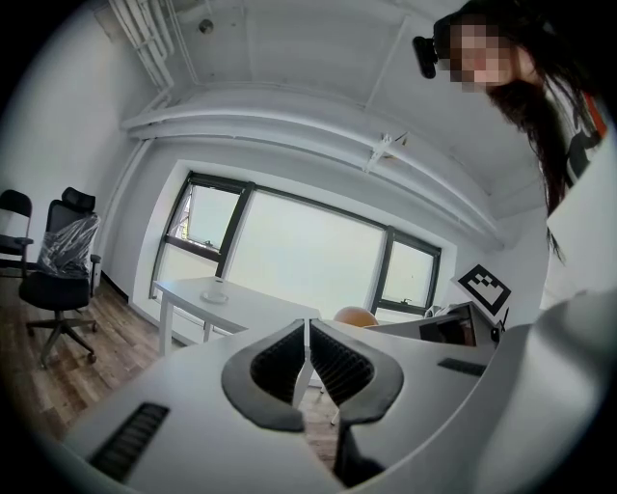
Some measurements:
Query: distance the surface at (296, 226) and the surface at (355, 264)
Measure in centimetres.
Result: 78.5 cm
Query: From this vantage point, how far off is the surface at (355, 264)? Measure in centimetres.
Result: 158.6 cm
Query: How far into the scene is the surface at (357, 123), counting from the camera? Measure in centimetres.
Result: 80.9 cm
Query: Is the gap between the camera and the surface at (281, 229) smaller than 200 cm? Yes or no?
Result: Yes
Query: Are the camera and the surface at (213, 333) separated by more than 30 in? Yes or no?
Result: Yes
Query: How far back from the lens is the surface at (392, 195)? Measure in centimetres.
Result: 135.2 cm
